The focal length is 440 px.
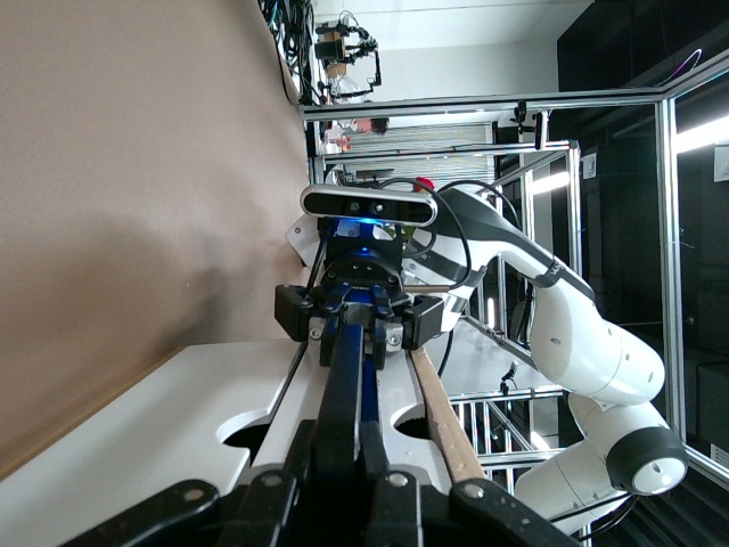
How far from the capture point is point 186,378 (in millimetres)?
294

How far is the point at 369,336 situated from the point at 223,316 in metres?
0.28

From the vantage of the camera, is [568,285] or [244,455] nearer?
[244,455]

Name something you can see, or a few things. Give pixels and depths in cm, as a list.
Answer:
- handle (347, 375): 17.0 cm

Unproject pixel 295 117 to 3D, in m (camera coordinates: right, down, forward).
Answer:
(-0.200, -0.442, 1.213)

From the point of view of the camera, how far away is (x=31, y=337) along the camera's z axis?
0.719ft

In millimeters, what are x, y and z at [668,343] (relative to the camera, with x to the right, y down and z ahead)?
(974, 211, 1421)

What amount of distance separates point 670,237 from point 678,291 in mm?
176

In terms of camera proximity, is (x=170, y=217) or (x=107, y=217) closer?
(x=107, y=217)

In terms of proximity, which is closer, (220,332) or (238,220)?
(220,332)

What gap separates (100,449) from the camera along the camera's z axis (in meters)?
0.21

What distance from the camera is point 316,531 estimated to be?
126 millimetres

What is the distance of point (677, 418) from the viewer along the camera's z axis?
4.579 feet

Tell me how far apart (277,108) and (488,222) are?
60.7cm

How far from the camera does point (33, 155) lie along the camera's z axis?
0.23 meters

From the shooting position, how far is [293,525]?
4.51 inches

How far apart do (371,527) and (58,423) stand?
222 millimetres

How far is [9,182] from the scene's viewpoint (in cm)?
21.2
